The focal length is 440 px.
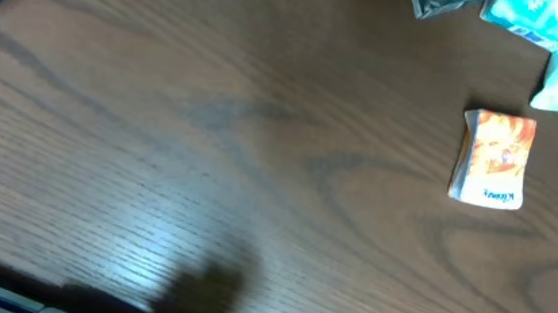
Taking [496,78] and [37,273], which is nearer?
[37,273]

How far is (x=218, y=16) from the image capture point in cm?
34.2

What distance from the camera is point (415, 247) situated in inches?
13.91

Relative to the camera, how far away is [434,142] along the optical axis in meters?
0.35

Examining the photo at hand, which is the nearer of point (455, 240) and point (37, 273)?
point (37, 273)

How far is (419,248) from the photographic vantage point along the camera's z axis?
353 mm

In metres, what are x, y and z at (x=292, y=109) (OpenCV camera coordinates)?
(0.011, -0.036, 0.346)

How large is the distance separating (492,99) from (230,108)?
0.22 metres

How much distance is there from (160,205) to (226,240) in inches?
2.23

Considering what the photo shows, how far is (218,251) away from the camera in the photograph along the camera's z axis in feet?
1.12

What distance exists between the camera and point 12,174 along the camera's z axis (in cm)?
33.0

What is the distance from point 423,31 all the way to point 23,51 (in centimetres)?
30.1

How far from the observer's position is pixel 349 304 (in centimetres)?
34.9

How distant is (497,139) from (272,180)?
0.18 meters

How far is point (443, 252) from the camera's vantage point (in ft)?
1.17

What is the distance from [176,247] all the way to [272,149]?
4.16 inches

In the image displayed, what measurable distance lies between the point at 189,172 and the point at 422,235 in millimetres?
194

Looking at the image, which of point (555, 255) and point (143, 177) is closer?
point (143, 177)

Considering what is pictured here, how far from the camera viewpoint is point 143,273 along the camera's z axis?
33.7cm

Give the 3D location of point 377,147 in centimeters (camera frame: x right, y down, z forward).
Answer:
(8.0, -0.7, 35.1)

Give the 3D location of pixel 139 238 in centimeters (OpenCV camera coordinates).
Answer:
(-10.5, 6.3, 33.7)
